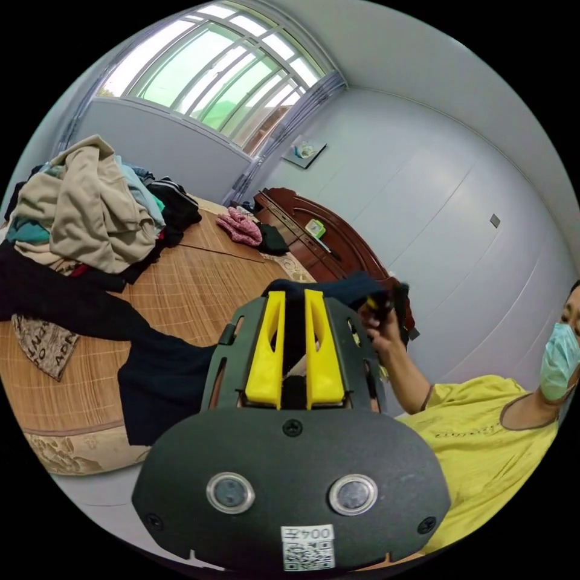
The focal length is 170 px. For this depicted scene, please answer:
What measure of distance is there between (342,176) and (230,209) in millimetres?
1608

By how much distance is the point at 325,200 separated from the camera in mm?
2142

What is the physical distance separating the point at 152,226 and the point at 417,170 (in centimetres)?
260.1

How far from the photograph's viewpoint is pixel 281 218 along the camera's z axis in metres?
2.23

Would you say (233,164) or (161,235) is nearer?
(161,235)

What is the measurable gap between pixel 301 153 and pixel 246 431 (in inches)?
132.43

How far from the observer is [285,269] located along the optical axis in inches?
72.09

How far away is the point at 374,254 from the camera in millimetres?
1771

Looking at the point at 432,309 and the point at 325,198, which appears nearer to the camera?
the point at 432,309

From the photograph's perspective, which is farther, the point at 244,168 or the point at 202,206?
the point at 244,168

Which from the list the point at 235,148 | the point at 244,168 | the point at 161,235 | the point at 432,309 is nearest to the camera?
the point at 161,235

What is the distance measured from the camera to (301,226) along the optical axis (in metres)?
2.11

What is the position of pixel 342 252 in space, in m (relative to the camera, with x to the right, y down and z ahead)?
(0.607, -0.513, 1.950)

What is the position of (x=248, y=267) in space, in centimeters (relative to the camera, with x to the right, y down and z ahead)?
(-34.8, -22.1, 132.2)

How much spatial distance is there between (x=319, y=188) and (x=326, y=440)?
8.891ft

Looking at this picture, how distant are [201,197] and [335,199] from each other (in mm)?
2161

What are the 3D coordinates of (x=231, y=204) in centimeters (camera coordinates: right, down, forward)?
(-103.9, -156.2, 257.3)

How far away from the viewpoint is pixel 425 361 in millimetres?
1509

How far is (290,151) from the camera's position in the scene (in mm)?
2430

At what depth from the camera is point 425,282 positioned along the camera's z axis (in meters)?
1.51

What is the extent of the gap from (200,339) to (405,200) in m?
2.31

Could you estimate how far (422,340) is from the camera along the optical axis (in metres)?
1.54

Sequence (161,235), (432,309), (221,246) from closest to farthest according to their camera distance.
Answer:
(161,235), (221,246), (432,309)
